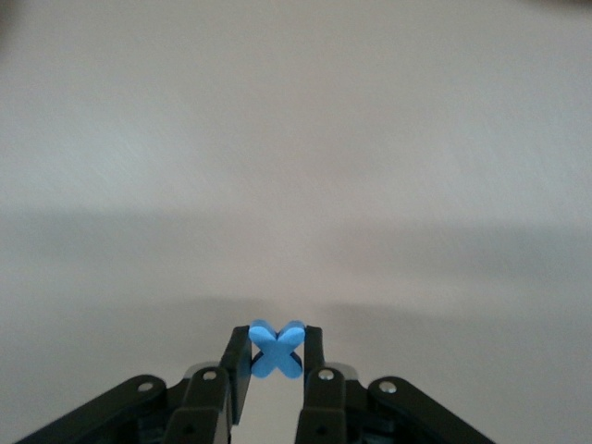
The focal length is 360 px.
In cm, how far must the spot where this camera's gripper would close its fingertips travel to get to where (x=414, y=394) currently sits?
7.4

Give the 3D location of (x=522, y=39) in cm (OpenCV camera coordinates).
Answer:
(13.0, -10.9, 20.7)

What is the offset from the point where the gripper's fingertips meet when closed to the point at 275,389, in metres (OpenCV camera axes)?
(-0.005, 0.042, 0.063)

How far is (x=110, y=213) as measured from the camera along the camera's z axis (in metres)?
0.225

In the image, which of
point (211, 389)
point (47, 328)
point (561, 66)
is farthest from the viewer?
point (47, 328)

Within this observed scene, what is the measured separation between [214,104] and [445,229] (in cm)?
15.9

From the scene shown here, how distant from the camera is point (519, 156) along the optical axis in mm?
211

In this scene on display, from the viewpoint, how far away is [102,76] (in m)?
0.220

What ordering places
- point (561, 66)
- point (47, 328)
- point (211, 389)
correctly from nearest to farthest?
1. point (211, 389)
2. point (561, 66)
3. point (47, 328)

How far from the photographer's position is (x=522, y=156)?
0.692ft

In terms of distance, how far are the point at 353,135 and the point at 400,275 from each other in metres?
0.089

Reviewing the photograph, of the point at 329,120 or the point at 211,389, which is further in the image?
the point at 329,120

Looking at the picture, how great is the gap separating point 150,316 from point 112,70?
155 millimetres

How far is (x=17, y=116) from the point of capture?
0.224m

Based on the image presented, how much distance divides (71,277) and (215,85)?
153mm

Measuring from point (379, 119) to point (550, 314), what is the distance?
157mm

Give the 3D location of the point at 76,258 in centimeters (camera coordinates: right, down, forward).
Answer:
(-14.3, 2.1, 22.8)

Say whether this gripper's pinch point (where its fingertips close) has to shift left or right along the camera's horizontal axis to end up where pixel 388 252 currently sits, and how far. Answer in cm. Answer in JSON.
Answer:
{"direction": "right", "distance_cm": 6.4}

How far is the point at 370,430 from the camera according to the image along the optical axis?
107 mm

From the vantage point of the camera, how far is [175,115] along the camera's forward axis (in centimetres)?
21.9

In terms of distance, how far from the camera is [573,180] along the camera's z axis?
210 millimetres

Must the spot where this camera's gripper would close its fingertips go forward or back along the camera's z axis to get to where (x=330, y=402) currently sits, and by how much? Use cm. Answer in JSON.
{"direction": "back", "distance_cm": 6.4}

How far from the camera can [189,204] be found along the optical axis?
0.222 metres

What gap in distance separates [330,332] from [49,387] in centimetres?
18.9

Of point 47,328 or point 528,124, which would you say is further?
point 47,328

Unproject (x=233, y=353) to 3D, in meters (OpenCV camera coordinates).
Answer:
(-0.025, 0.048, 0.135)
